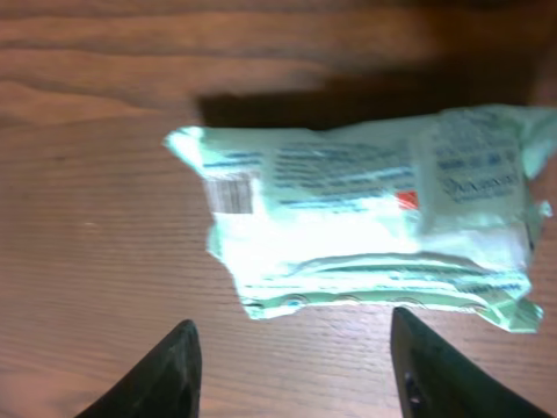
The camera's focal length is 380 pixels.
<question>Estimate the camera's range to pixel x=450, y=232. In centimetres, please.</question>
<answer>approximately 10.1 centimetres</answer>
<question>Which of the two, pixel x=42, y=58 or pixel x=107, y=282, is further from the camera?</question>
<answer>pixel x=107, y=282</answer>
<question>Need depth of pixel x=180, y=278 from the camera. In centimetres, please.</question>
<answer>approximately 19.4 centimetres</answer>
